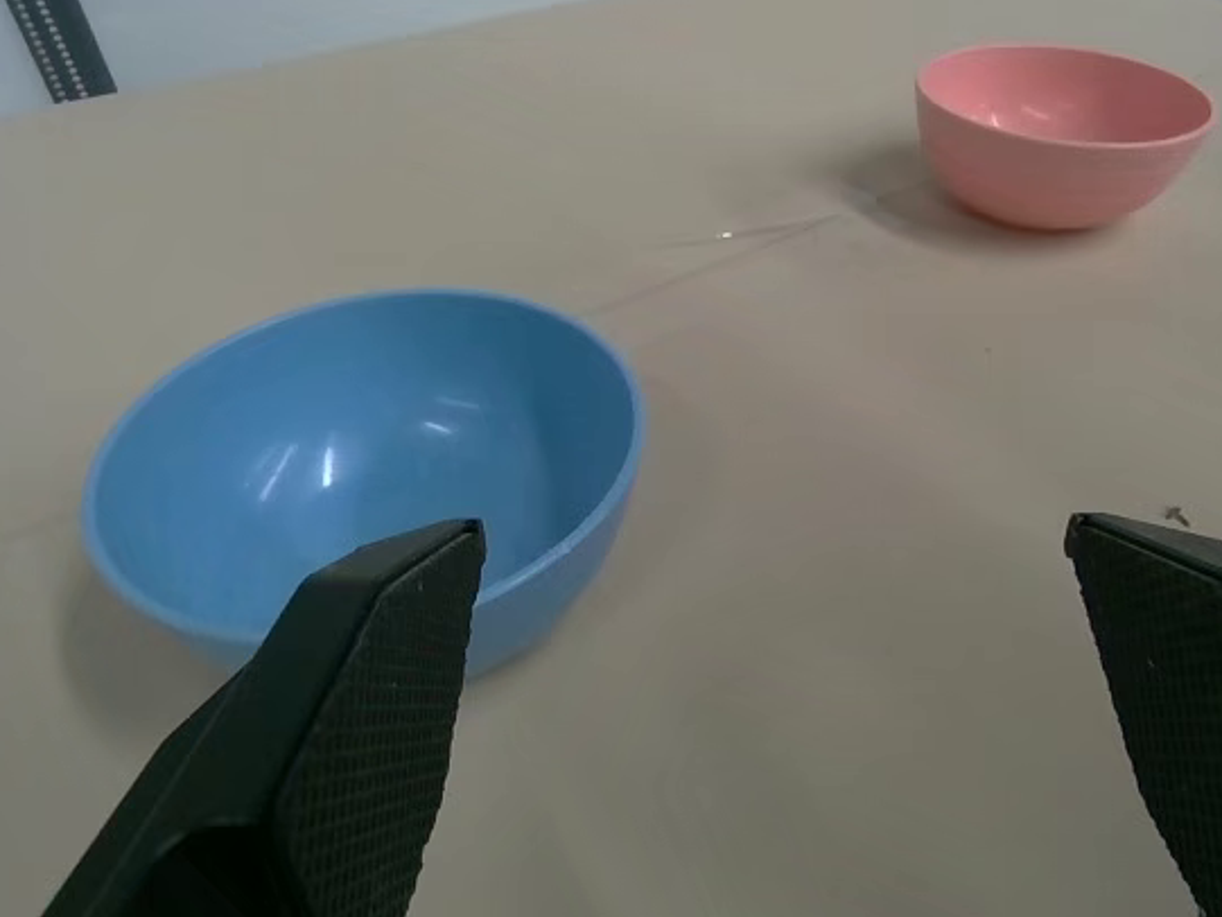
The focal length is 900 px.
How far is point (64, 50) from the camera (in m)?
0.731
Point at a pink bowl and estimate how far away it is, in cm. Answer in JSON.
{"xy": [1114, 116], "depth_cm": 42.4}
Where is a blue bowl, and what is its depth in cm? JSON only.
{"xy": [358, 421], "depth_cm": 27.9}
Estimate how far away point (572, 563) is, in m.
0.206
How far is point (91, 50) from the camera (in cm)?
74.0
